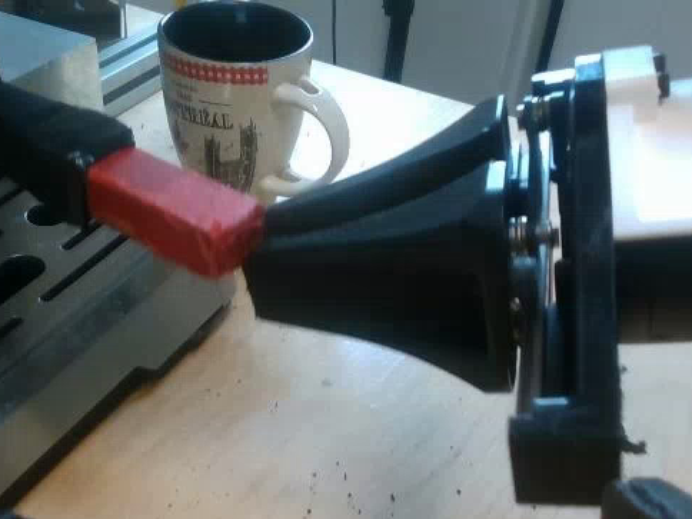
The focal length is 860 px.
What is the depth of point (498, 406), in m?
0.40
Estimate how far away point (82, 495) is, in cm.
34.5
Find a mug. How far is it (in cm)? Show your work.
Position in the image: (239, 89)
Opposite edges: (168, 113), (318, 86)
Apparent span = √((318 − 168)² + (113 − 86)²) = 152 px
Actual span ≈ 8.0 cm
Distance = focal length × actual span / apparent span = 860 × 8.0 / 152 = 45.3 cm
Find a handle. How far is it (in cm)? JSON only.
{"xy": [36, 139], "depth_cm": 25.9}
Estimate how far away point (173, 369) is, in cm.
40.4
